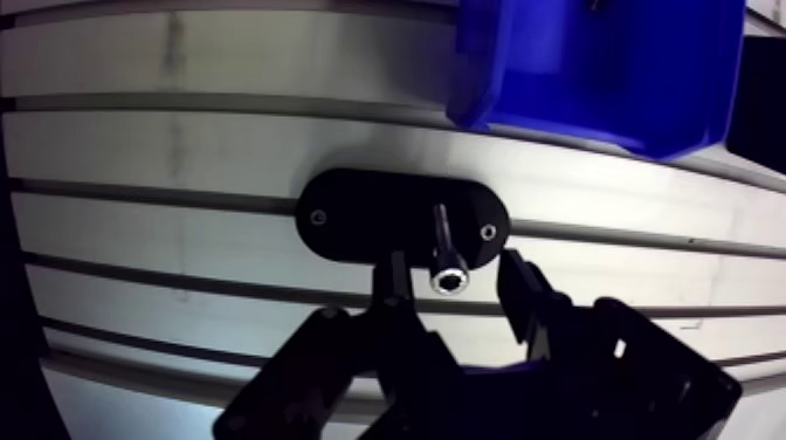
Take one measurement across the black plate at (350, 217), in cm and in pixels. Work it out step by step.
Physical size: about 10.5 cm
Edges: (294, 210), (509, 229)
Size in the image = sqrt((509 - 294)^2 + (229 - 210)^2) = 216 px
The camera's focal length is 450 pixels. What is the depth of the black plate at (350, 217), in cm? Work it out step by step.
Depth = focal length * physical size / size in the image = 450 * 10.5 / 216 = 21.9 cm
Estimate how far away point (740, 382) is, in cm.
28.5
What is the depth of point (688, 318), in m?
0.254
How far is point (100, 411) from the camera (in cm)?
25.7
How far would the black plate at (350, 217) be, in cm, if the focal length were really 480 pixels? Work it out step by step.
Depth = focal length * physical size / size in the image = 480 * 10.5 / 216 = 23.3 cm
